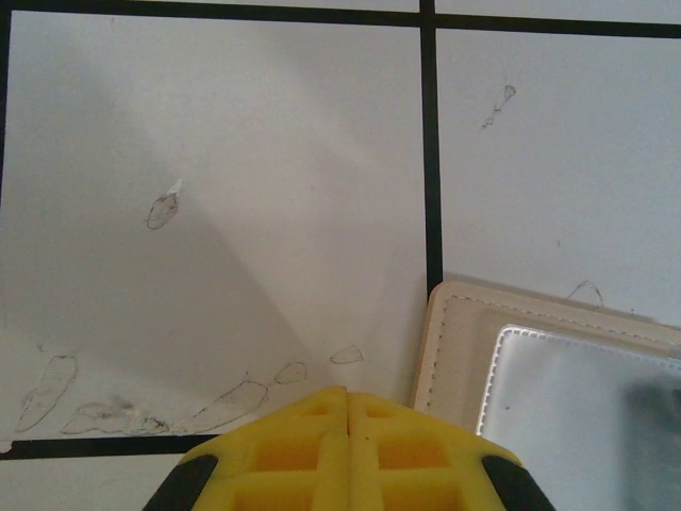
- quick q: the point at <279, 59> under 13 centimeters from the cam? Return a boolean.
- True
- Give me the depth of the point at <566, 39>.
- 10.6 centimeters
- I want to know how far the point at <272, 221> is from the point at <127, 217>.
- 3.3 centimeters
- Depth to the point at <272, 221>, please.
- 9.6 centimeters
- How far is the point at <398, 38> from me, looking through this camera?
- 10.2 centimeters
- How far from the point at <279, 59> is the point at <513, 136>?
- 6.0 centimeters
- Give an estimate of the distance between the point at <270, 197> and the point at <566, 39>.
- 8.5 centimeters
